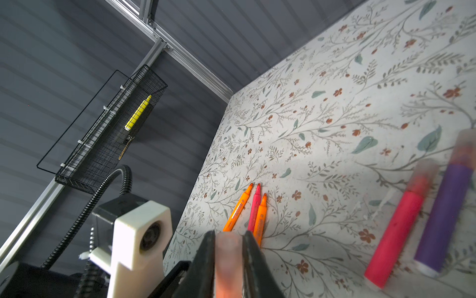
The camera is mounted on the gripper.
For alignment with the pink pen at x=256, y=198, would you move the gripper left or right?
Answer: right
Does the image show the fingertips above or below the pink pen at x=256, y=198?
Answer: below
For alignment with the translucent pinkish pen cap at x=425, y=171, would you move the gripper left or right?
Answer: right
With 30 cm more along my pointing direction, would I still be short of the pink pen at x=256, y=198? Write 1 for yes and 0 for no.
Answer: 0
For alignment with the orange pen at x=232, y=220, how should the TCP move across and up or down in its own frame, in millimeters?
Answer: right: 9 mm, down: 215 mm
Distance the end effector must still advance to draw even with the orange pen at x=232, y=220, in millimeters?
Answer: 195 mm
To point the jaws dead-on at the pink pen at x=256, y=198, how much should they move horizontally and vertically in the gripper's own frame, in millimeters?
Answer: right: 59 mm, down: 153 mm
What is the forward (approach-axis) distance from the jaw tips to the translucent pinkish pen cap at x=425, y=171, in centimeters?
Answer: 7.7 cm
